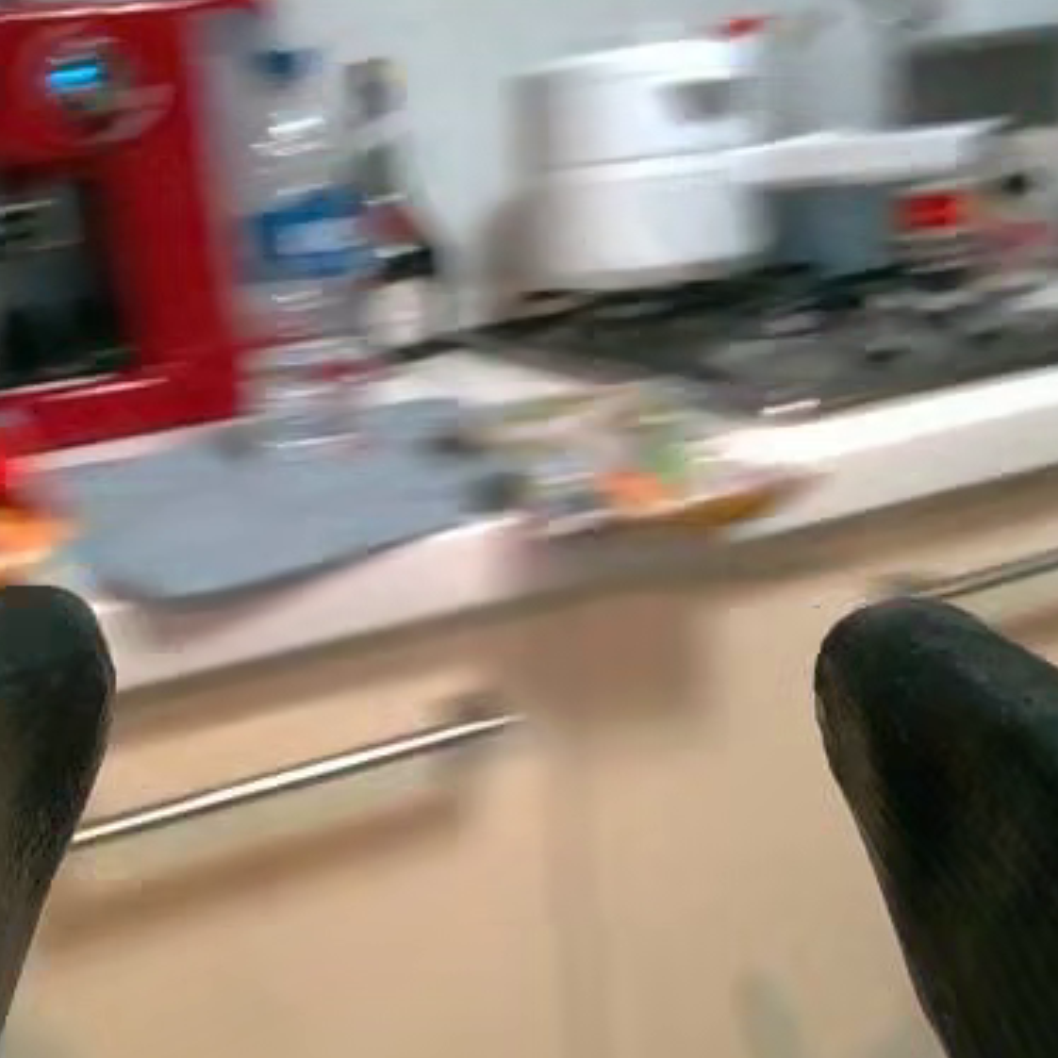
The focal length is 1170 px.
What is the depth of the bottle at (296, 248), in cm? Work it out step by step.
True span ~ 5.6 cm
Edge pixels: (254, 248), (364, 250)
Span in pixels = sqrt((364 - 254)**2 + (250 - 248)**2) = 110 px
Distance from the camera = focal length * true span / span in pixels = 1170 * 5.6 / 110 = 59.6 cm
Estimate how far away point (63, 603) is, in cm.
9.5
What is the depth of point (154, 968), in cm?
50.4
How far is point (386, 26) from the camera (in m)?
0.965
